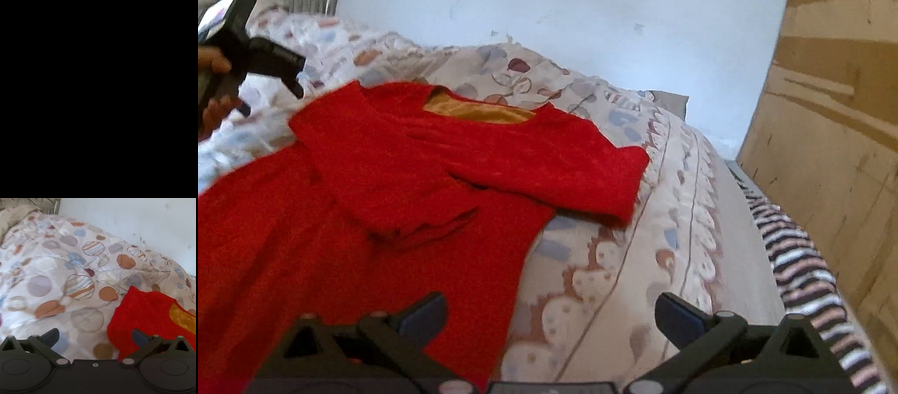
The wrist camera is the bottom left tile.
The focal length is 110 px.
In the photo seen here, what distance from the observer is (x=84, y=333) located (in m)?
0.203

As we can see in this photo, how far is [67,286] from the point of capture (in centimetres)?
26.1

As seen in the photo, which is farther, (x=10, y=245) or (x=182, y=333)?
(x=10, y=245)

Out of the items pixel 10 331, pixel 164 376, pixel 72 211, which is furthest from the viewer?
pixel 72 211

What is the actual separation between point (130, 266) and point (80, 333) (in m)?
0.240

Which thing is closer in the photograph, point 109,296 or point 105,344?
point 105,344

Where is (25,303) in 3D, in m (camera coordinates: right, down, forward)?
(-0.156, 0.014, 0.205)

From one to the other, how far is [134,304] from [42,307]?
0.638ft

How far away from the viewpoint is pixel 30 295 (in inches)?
8.57

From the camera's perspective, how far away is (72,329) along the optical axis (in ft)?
0.662

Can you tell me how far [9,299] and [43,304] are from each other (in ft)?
0.315

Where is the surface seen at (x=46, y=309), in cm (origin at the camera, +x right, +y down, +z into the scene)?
(-10.4, 2.7, 21.2)

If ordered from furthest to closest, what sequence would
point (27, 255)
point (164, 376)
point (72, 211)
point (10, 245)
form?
point (72, 211)
point (10, 245)
point (27, 255)
point (164, 376)

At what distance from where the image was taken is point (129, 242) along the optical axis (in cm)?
109.6

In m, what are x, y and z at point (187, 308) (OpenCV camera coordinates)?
(0.310, 0.038, 0.295)

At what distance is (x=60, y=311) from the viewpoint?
0.718ft

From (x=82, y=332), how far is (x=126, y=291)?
0.562ft

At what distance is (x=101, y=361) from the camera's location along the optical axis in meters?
0.059

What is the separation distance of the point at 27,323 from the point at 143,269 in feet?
1.119

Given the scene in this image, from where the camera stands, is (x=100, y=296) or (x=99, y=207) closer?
(x=100, y=296)

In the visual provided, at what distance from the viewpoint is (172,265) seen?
1.296 feet

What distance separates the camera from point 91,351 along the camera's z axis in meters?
0.181

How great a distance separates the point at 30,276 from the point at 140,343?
0.269 meters
